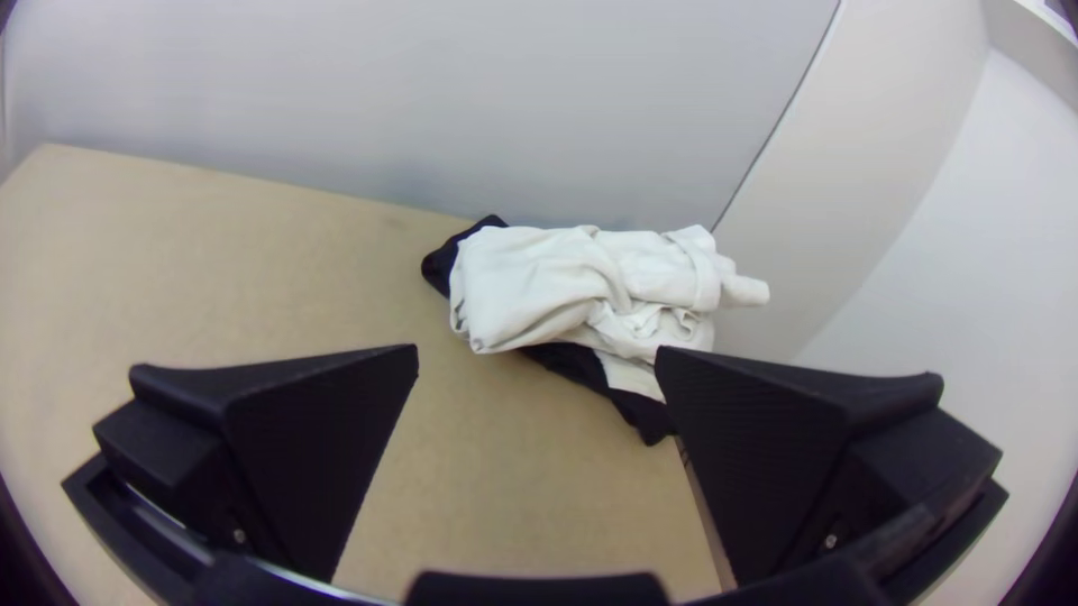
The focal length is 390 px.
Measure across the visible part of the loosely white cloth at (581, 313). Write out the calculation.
True size ≈ 25.4 cm
Edge pixels: (450, 313), (711, 313)
Size in pixels = 711 - 450 = 261 px
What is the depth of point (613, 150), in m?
0.59
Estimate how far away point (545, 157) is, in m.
0.57
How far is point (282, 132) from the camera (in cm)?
44.4
